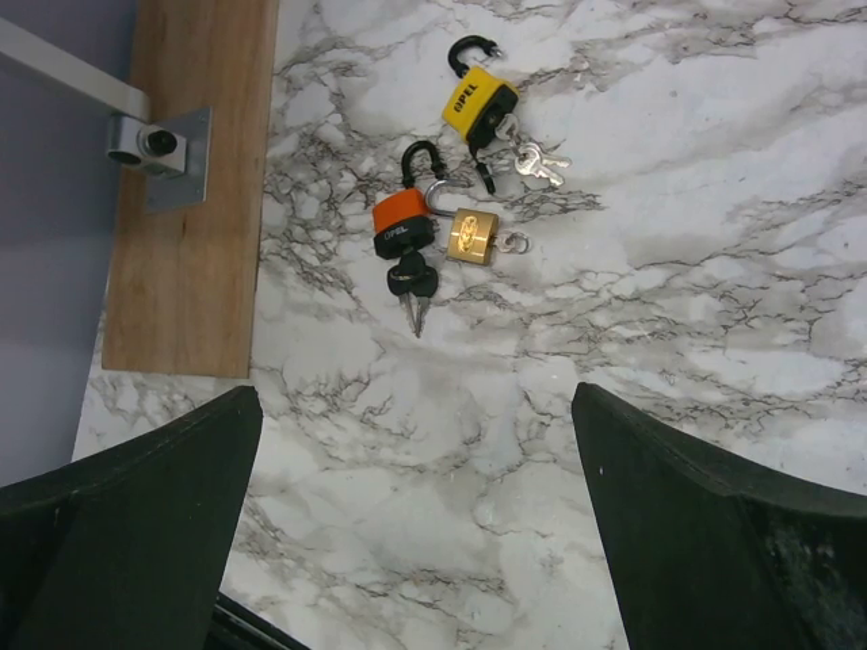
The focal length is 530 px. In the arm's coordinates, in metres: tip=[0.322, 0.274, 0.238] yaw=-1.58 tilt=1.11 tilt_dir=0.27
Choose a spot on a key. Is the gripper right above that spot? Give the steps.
Key: pixel (426, 285)
Where the gripper would land: (595, 407)
Error right in the picture ≈ -0.117 m
Error up in the picture ≈ 0.092 m
Picture right, in the arm's axes = (cos(yaw), sin(yaw)) = (cos(-1.58), sin(-1.58)) = (-0.009, -1.000)
Picture up, in the arm's axes = (-sin(yaw), cos(yaw)) = (1.000, -0.009)
Move = error right × picture right + error up × picture up = -0.117 × (-0.009, -1.000) + 0.092 × (1.000, -0.009) = (0.093, 0.116) m
New position = tip + move = (0.322, 0.274) + (0.093, 0.116) = (0.415, 0.390) m
Length of the move = √(0.093² + 0.116²) = 0.149 m
Lined up (within 0.02 m)? 0.149 ≥ 0.02, so no
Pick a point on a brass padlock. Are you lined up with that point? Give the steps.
Brass padlock: pixel (474, 236)
Where the gripper would land: (595, 407)
Error right in the picture ≈ -0.074 m
Error up in the picture ≈ 0.120 m
Picture right, in the arm's axes = (cos(yaw), sin(yaw)) = (cos(-1.58), sin(-1.58)) = (-0.009, -1.000)
Picture up, in the arm's axes = (-sin(yaw), cos(yaw)) = (1.000, -0.009)
Move = error right × picture right + error up × picture up = -0.074 × (-0.009, -1.000) + 0.120 × (1.000, -0.009) = (0.121, 0.073) m
New position = tip + move = (0.322, 0.274) + (0.121, 0.073) = (0.443, 0.347) m
Length of the move = √(0.121² + 0.073²) = 0.141 m
Lined up (within 0.02 m)? 0.141 ≥ 0.02, so no
